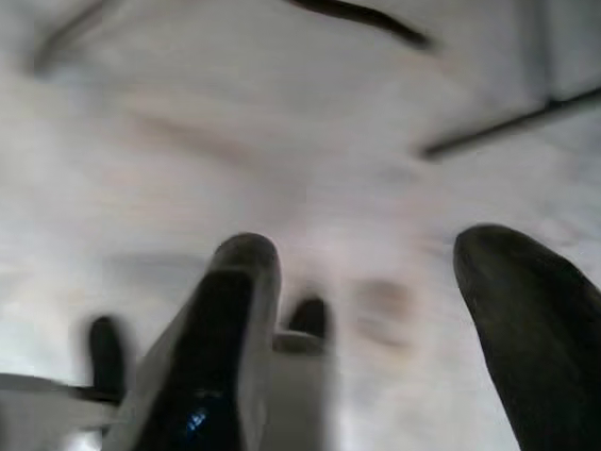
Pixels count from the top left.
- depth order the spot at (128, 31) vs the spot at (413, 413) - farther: The spot at (128, 31)
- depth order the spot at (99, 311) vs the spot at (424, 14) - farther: The spot at (424, 14)
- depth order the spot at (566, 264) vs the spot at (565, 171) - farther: The spot at (565, 171)
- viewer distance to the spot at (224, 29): 0.730 m
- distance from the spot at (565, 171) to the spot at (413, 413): 0.454 m
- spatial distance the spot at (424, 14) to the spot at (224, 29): 0.341 m
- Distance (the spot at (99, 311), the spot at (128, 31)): 0.465 m
